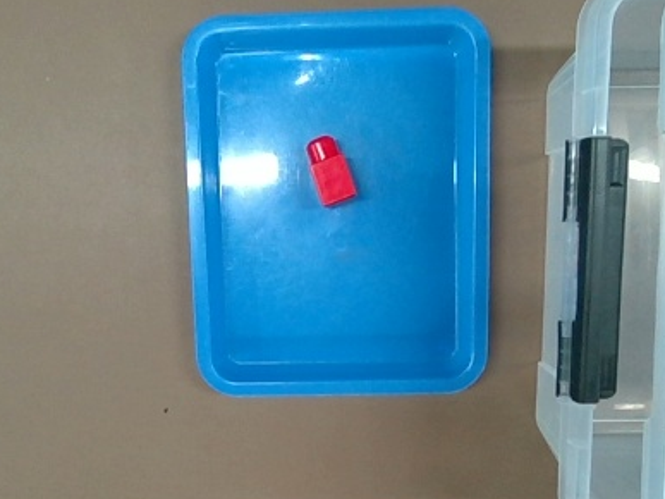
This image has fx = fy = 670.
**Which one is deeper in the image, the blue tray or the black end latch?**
blue tray

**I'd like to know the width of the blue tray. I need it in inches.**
10.5

